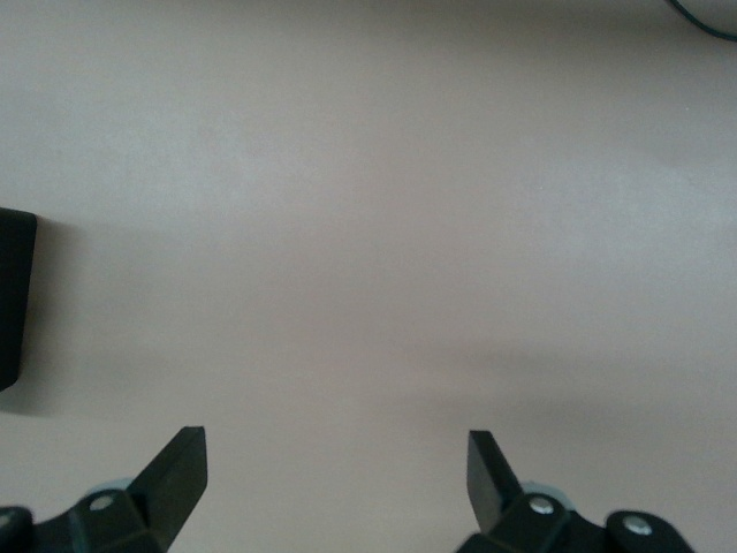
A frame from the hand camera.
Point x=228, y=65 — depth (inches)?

21.1 in.

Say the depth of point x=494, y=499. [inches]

That's 4.6 in.

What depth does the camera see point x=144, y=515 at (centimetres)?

It's 11.3 cm away.

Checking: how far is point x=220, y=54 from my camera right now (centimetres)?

It's 53.5 cm away.

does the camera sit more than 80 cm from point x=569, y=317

no

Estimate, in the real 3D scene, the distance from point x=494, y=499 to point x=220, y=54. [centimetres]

Roughly 57.3 cm in a straight line.

